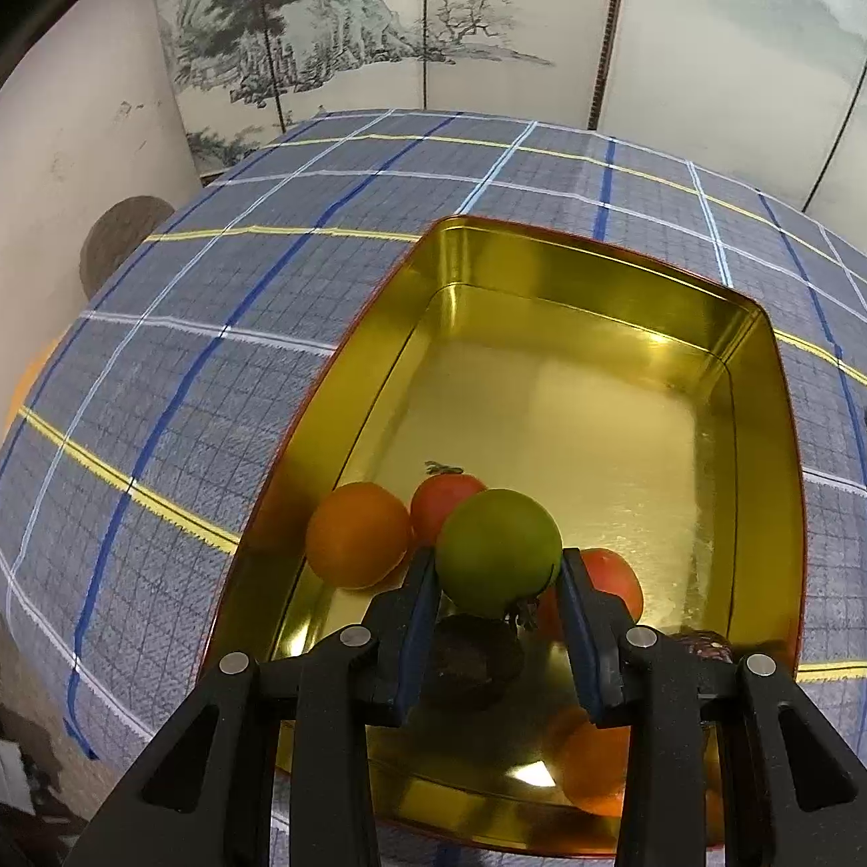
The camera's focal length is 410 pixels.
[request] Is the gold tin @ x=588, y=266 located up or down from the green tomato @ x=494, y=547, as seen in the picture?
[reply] up
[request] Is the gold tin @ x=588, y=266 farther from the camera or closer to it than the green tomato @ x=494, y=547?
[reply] farther
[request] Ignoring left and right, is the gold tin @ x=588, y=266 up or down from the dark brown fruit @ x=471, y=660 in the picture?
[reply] up
